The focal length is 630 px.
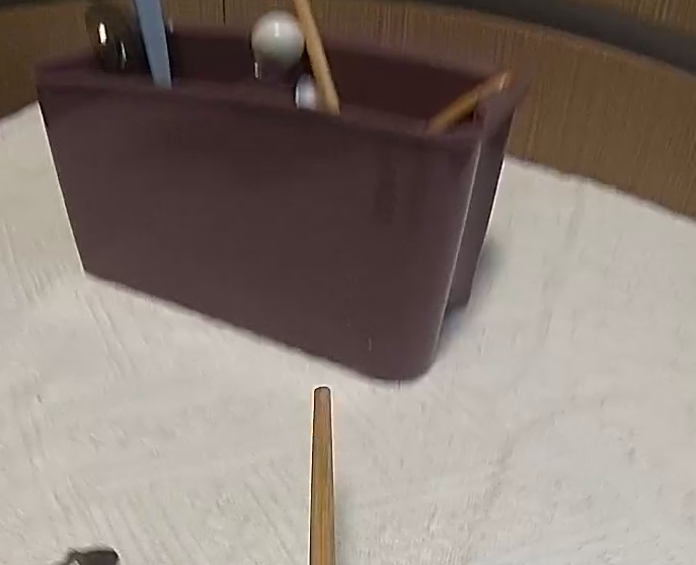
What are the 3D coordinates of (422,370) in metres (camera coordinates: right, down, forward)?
(0.029, 0.033, 0.236)

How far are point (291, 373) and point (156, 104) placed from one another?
0.370 ft

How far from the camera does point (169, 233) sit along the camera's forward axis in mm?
241

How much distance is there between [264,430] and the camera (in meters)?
0.213

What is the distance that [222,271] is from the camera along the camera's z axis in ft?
0.790

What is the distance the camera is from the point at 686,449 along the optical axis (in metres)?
0.215

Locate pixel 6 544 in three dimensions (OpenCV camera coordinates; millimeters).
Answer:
(-113, 80, 169)

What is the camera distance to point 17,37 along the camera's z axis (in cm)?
49.6

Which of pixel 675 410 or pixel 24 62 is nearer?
pixel 675 410

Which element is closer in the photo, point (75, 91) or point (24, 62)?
point (75, 91)

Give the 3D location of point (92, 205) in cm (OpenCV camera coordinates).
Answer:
(-10.8, -3.8, 25.4)

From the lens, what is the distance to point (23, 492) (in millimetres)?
186

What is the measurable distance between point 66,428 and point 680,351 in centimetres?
26.6

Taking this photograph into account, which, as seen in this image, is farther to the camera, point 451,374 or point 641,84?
point 641,84

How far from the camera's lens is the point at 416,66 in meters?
0.238

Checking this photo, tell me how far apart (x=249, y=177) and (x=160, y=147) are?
0.125 feet

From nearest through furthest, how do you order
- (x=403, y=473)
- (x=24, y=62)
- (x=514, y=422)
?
(x=403, y=473) → (x=514, y=422) → (x=24, y=62)

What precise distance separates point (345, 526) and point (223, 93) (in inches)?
5.65

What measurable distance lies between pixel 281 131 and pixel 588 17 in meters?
0.261

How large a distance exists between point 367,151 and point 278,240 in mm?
52

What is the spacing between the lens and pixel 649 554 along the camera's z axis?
0.581 feet

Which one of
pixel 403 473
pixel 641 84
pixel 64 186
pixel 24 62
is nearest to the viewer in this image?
pixel 403 473

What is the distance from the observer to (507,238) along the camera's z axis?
32.4cm
